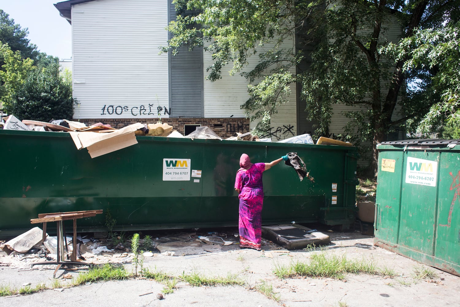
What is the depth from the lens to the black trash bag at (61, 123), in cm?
504.7
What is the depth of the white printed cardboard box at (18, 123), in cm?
439.5
